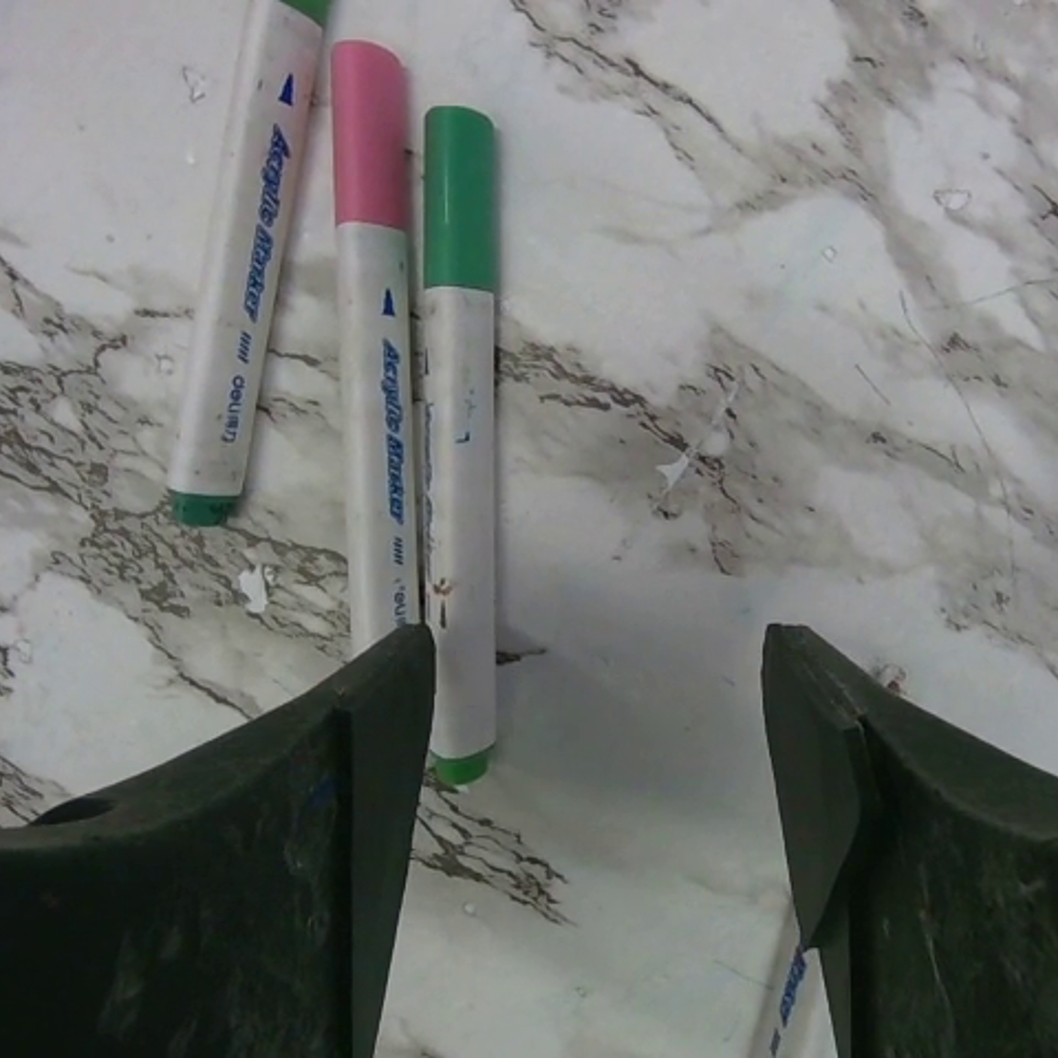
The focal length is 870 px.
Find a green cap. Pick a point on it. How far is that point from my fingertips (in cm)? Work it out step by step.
Where the fingertips would meet: at (598, 639), depth ~ 14.9 cm
Green cap: at (461, 142), depth ~ 15.0 cm
Ahead = object depth - fingertip depth = 15.0 - 14.9 = 0.1 cm
Right of the fingertips ~ -2.4 cm
Down from the fingertips ~ -8.6 cm
Total distance = sqrt(ahead**2 + right**2 + down**2) = sqrt(0.1**2 + (-2.4)**2 + (-8.6)**2) = 8.9 cm
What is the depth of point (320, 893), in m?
0.092
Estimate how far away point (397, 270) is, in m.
0.155
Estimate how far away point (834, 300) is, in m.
0.160
